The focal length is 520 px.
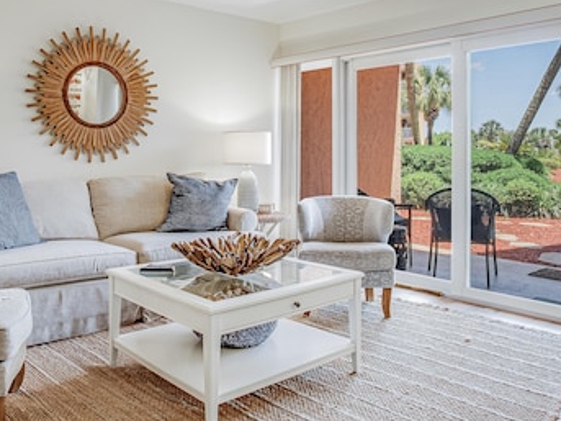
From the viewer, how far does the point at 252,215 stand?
13.3 ft

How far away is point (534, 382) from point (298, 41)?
3.59 metres

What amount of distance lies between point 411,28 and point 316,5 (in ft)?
3.03

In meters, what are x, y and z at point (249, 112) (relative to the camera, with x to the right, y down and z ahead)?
(-0.31, -0.97, 5.06)

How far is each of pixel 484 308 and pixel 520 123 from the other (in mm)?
1328

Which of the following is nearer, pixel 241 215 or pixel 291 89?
pixel 241 215

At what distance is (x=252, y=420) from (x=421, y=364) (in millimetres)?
998

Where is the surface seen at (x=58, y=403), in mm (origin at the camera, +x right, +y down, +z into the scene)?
(-952, 818, 2306)

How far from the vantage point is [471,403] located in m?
2.33

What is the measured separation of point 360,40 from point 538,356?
2757 millimetres

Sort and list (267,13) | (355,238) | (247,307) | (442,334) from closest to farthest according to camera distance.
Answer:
(247,307)
(442,334)
(355,238)
(267,13)

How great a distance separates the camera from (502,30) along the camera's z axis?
357 cm

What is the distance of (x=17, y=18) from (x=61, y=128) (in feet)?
2.73

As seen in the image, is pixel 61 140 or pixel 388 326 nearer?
pixel 388 326

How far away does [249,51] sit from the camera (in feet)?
16.3

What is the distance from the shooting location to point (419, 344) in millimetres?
3008

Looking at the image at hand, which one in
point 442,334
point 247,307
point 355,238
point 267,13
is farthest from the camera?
point 267,13

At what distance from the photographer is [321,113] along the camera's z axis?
4965 mm

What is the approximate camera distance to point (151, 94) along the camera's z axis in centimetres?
437

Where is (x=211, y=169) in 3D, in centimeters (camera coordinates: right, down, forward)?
(-64, -39, 484)

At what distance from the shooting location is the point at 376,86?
4537 millimetres

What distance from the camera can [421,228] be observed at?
14.1 ft

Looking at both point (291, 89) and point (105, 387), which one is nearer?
point (105, 387)
